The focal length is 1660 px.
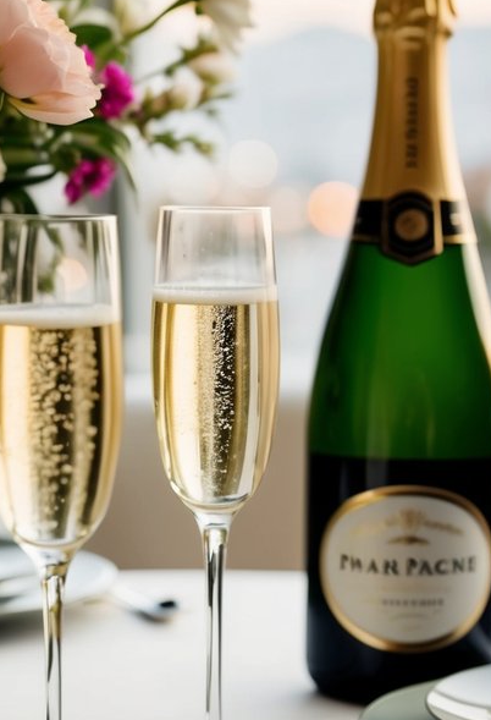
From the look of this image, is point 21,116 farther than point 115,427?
Yes

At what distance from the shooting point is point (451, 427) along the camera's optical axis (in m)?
1.16

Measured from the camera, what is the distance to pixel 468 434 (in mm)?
1154

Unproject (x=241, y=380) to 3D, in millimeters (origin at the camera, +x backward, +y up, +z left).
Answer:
(-814, -10, 2)

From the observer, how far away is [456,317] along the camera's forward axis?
1.15 metres

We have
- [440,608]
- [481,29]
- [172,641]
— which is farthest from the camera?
[481,29]

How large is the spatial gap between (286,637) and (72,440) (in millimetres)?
536

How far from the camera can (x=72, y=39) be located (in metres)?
0.86

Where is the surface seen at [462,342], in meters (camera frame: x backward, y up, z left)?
(-1.15, 0.01, -0.15)

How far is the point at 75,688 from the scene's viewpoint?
1057mm

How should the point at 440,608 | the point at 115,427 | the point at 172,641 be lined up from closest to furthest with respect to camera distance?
1. the point at 115,427
2. the point at 440,608
3. the point at 172,641

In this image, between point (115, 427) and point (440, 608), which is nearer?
point (115, 427)

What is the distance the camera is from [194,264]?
31.7 inches

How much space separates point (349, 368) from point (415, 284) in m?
0.07

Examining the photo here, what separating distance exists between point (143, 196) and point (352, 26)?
526 mm

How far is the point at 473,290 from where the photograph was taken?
114cm

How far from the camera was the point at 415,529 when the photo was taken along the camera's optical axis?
38.8 inches

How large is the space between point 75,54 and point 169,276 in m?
0.13

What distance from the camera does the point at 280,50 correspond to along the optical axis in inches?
128

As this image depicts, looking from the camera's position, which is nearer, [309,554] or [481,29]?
[309,554]

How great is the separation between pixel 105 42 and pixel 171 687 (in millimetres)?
448

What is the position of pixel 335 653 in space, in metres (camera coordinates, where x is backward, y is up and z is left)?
(-1.03, -0.18, -0.05)
